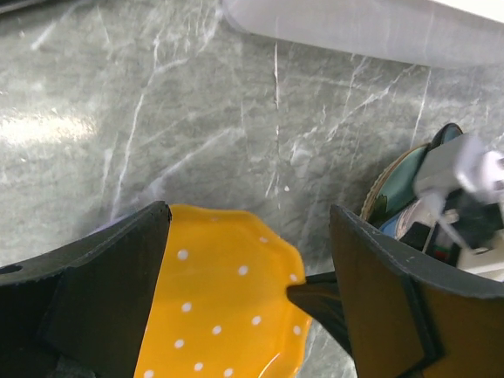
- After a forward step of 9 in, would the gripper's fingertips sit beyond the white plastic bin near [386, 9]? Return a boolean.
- true
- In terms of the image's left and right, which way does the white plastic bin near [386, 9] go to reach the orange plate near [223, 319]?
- left
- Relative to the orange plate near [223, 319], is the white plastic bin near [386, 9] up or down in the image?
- up
